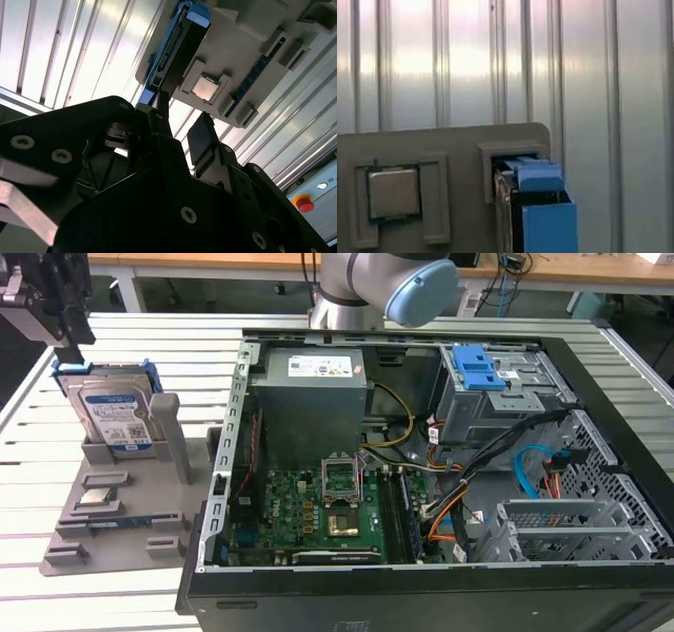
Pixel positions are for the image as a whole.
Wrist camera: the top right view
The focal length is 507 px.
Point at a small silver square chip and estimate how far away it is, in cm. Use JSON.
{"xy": [395, 190], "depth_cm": 33.2}
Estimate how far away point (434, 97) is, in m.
0.35
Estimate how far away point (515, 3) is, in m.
0.36
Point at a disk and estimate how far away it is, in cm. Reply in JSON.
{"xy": [535, 221], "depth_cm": 19.1}
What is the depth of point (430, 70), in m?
0.35
